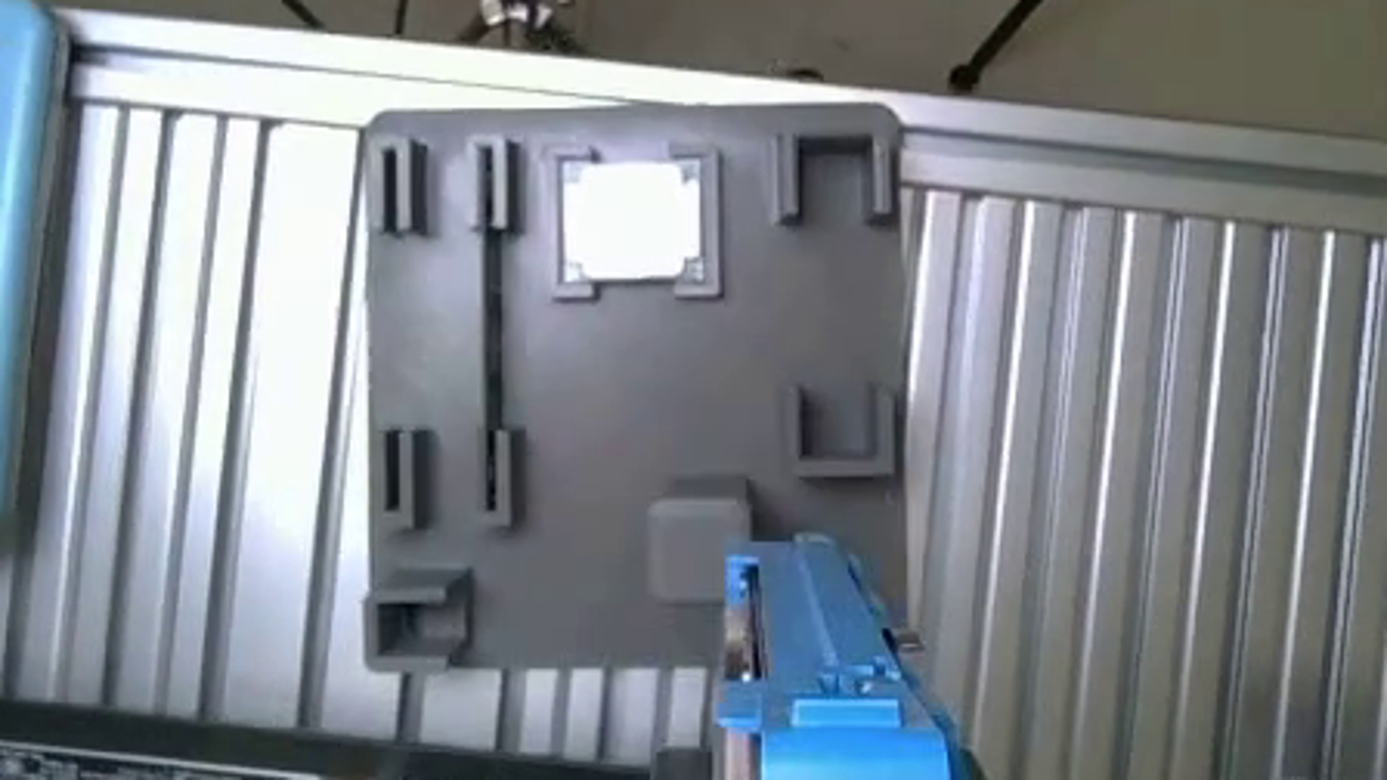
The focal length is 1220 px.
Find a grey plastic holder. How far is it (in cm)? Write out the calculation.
Position in the image: (639, 304)
Edges: (628, 109), (636, 663)
Span in the image = √((636 - 628)² + (663 - 109)²) = 554 px
True span ≈ 21.4 cm
Depth = focal length · true span / span in the image = 1220 · 21.4 / 554 = 47.1 cm
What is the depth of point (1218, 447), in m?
0.476
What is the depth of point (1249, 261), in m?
0.478
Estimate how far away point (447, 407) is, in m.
0.469
